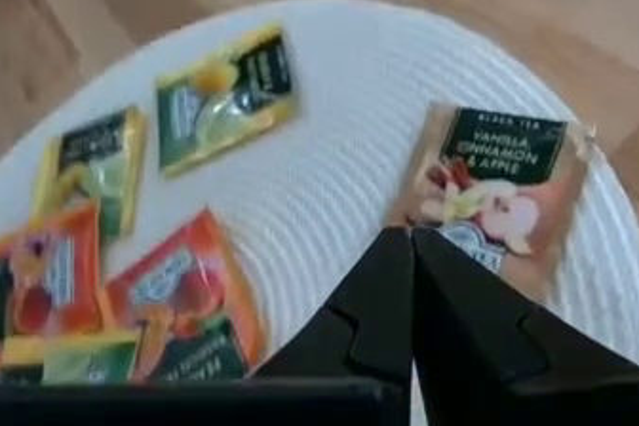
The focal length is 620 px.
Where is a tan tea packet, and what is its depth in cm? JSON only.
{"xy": [493, 179], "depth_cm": 22.1}
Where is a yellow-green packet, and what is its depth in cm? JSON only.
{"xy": [227, 99], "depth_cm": 30.4}
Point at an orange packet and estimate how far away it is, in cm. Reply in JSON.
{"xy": [33, 269], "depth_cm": 28.8}
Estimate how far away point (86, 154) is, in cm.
32.2
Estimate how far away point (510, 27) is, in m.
0.264
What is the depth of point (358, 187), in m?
0.247
